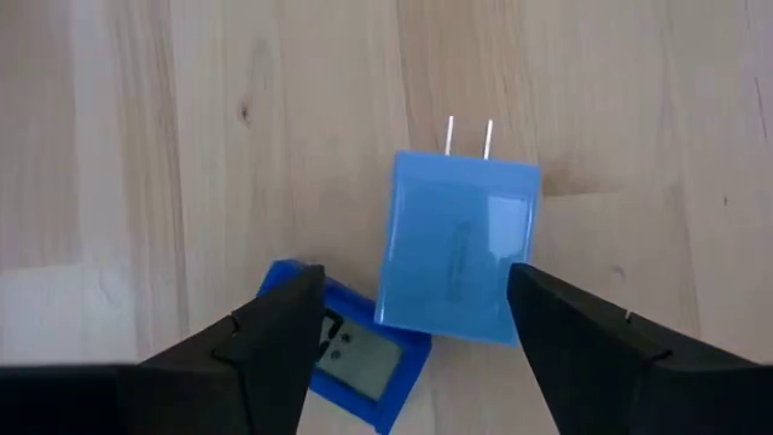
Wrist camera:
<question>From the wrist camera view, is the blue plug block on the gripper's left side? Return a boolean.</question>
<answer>False</answer>
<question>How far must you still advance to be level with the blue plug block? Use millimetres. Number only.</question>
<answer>13</answer>
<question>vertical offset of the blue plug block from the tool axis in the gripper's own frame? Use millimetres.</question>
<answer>up: 5</answer>
